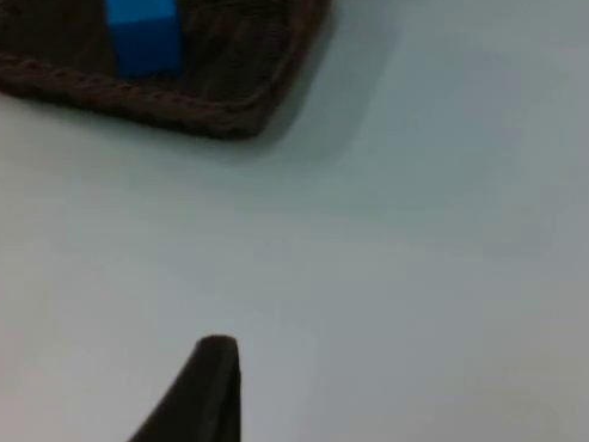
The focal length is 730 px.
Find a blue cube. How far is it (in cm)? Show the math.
Pixel: (141, 7)
Edge pixels: (109, 33), (178, 22)
Apparent span = sqrt((178 - 109)^2 + (33 - 22)^2) = 70 px
Physical span ≈ 5.0 cm
Depth = focal length * physical span / apparent span = 730 * 5.0 / 70 = 52.1 cm
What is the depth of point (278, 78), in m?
0.48
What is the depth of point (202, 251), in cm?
47.1
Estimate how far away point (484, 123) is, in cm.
52.8
